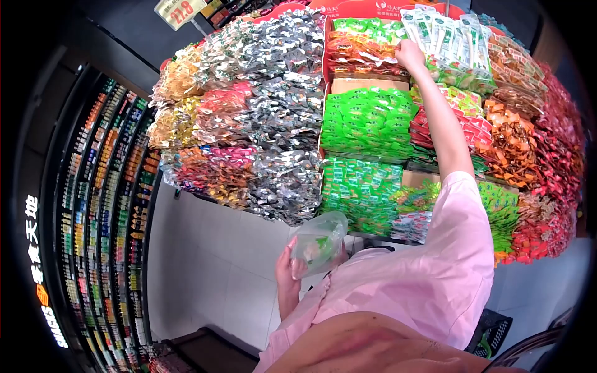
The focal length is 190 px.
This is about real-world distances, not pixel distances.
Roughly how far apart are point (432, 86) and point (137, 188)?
5477 millimetres

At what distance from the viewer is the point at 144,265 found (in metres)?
3.554

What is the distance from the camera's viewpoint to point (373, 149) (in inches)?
22.52

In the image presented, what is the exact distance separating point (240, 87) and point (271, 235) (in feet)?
4.771

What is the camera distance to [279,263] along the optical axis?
0.470 m

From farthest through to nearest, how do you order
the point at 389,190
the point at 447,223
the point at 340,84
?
1. the point at 389,190
2. the point at 340,84
3. the point at 447,223

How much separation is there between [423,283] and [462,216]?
117 mm

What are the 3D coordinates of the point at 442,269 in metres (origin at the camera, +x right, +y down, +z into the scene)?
(0.163, 0.094, 0.171)

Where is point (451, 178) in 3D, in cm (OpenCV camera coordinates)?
(26.1, -2.3, 27.2)

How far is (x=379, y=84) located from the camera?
547 millimetres

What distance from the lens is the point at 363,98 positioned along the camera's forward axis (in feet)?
1.778

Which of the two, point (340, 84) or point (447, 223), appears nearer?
point (447, 223)

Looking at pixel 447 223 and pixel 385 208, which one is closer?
pixel 447 223

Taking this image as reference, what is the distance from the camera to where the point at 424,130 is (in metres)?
0.496

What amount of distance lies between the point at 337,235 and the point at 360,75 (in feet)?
1.803

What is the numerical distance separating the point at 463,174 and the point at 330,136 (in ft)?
1.374

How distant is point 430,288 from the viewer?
16.6cm

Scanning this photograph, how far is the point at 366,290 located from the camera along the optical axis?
0.226 m

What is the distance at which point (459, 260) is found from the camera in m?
0.159

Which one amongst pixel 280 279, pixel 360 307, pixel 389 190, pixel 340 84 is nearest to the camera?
pixel 360 307

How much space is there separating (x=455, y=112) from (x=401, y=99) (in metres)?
0.208

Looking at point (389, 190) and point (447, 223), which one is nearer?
point (447, 223)

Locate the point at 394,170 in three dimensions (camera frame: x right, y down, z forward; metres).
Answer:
(0.321, -0.074, 0.639)
